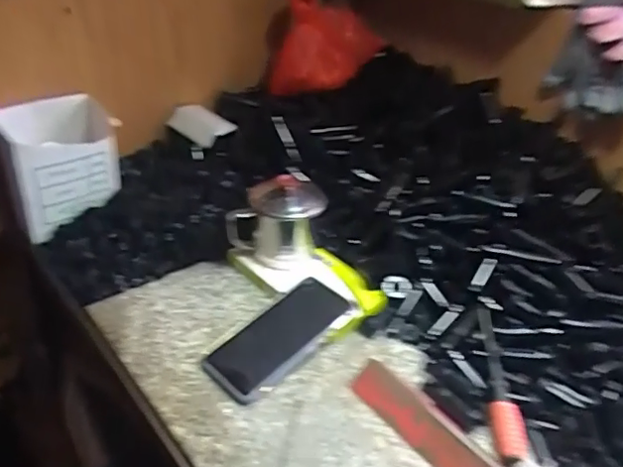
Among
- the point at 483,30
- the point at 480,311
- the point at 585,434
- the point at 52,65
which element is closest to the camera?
the point at 585,434

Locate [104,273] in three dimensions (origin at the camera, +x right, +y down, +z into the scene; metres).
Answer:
(-0.247, 0.047, 0.668)

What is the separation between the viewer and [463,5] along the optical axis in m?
0.753

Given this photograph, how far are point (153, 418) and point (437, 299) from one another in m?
0.334

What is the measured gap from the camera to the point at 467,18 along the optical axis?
0.773 meters

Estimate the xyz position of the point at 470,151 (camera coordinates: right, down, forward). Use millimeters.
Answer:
(224, -116, 809)

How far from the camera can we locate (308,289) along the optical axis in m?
0.650

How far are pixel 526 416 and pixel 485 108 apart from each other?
453 mm

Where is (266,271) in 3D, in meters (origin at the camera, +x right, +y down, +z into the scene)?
(-0.054, 0.045, 0.675)

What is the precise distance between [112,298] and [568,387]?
0.484m

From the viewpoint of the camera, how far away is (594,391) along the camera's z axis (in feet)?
1.767

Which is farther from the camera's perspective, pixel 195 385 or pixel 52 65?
pixel 52 65

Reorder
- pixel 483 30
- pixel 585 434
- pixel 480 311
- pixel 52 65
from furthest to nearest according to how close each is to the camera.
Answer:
pixel 483 30 → pixel 52 65 → pixel 480 311 → pixel 585 434

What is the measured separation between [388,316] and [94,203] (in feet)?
1.322

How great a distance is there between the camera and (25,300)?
1085 millimetres

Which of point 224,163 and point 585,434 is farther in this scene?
point 224,163

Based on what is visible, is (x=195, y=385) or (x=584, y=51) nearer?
(x=195, y=385)

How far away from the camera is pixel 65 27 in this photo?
660 mm

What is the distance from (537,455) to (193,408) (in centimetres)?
31.6

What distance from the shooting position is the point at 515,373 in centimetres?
56.2

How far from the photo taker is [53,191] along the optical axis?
0.690m

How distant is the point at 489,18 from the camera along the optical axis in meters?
0.756

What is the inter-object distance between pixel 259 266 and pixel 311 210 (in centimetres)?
10.1
